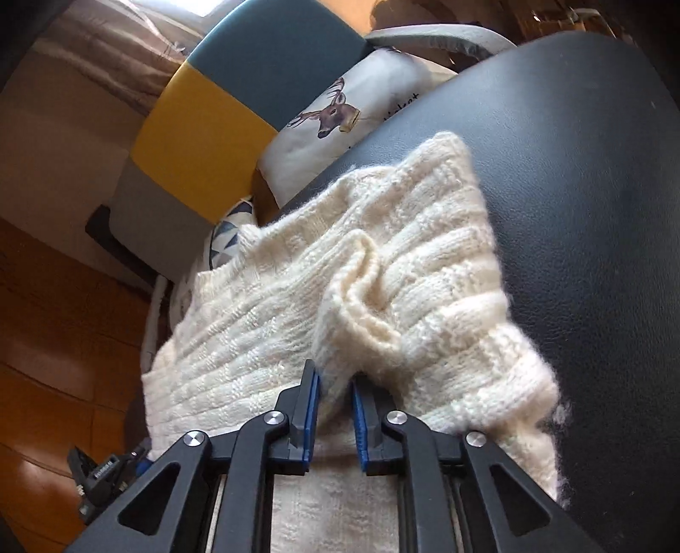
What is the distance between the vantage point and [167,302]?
908 millimetres

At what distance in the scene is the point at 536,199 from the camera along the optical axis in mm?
98

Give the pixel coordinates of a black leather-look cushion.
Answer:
(595, 213)

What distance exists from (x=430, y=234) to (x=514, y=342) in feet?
0.181

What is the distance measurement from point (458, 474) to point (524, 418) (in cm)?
2.8

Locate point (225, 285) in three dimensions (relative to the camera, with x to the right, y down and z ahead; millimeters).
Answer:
(-109, -10, 245)

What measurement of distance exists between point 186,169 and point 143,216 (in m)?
0.275

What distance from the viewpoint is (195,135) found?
0.586 metres

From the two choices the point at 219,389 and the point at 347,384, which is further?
the point at 219,389

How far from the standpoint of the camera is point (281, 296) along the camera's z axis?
169 mm

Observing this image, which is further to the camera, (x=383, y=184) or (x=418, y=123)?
(x=418, y=123)

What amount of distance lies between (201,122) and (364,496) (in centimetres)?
85.4

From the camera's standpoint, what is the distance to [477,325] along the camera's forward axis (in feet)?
0.252

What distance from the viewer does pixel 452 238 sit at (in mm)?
95

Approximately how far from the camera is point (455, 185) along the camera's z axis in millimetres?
100

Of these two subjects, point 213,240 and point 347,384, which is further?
point 213,240

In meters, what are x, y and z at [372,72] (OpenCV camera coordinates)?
(0.079, -0.476, 0.404)

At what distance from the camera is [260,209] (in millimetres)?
745
